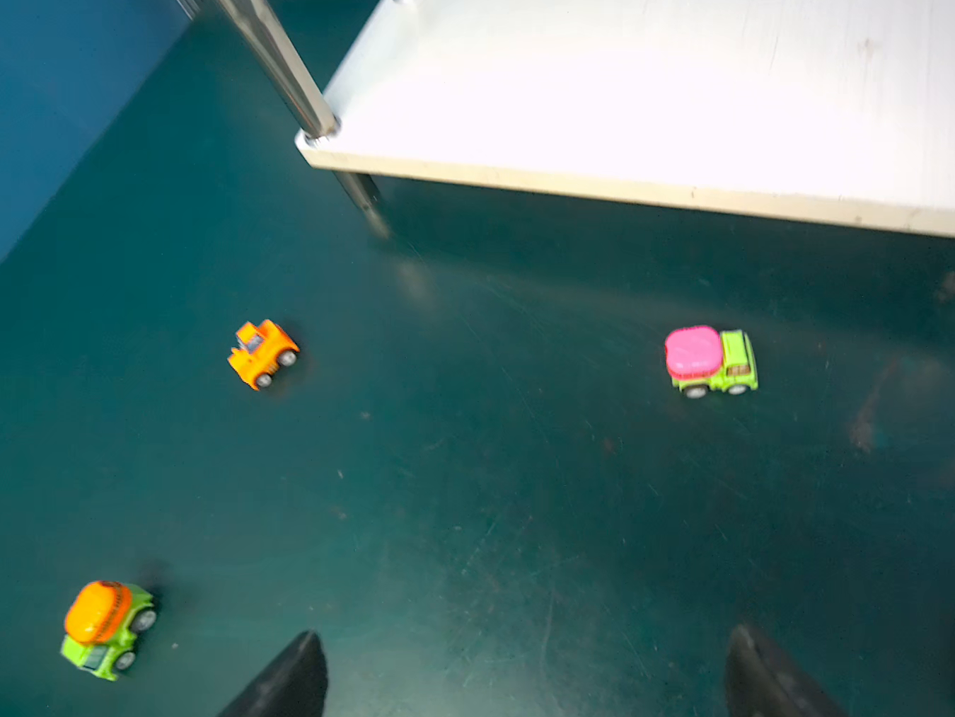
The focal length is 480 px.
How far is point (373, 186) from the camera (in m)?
0.41
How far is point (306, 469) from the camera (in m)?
0.33
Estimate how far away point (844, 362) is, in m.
0.27
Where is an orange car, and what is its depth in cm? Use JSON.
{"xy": [266, 350], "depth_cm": 34.6}
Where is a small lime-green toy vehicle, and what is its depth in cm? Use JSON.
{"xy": [110, 615], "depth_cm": 28.0}
